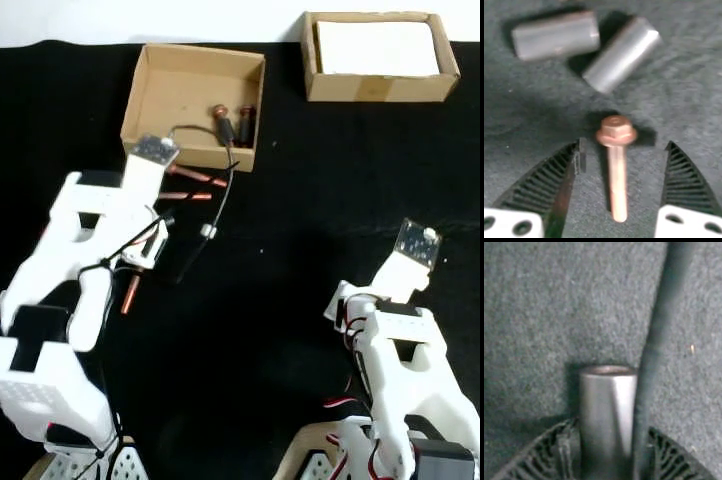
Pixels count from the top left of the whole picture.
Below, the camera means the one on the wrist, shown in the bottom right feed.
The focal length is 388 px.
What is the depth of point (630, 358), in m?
0.144
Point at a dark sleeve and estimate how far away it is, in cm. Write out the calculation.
Location: (607, 399)
Edge pixels: (579, 430), (632, 431)
Span in pixels = √((632 - 579)² + (431 - 430)²) = 53 px
Real span ≈ 1.7 cm
Distance = focal length · real span / span in pixels = 388 · 1.7 / 53 = 12.4 cm
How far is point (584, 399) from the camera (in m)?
0.124
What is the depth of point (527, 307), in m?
0.142
